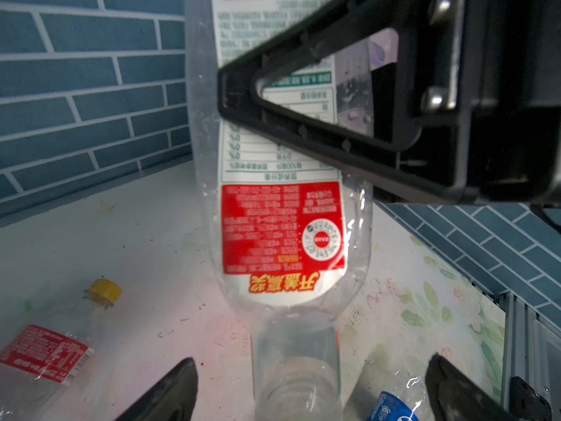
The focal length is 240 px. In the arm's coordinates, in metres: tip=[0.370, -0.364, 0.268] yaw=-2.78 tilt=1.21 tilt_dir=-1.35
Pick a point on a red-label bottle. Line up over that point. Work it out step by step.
Red-label bottle: pixel (281, 226)
Going straight down, the gripper lands at: (239, 416)
Offset right in the image ≈ -0.023 m (as if seen from straight overhead; perspective puts the point's pixel right of the landing spot)
Offset up in the image ≈ 0.035 m
Image right, in the arm's axes = (cos(yaw), sin(yaw)) = (cos(-2.78), sin(-2.78)) = (-0.935, -0.354)
Image up, in the arm's axes = (-sin(yaw), cos(yaw)) = (0.354, -0.935)
Move = offset right × image right + offset up × image up = -0.023 × (-0.935, -0.354) + 0.035 × (0.354, -0.935) = (0.034, -0.025) m
Target = tip + move = (0.370, -0.364) + (0.034, -0.025) = (0.404, -0.389) m
Length of the move = √(0.034² + (-0.025)²) = 0.042 m
Lined up already (within 0.02 m)? 0.042 ≥ 0.02, so no
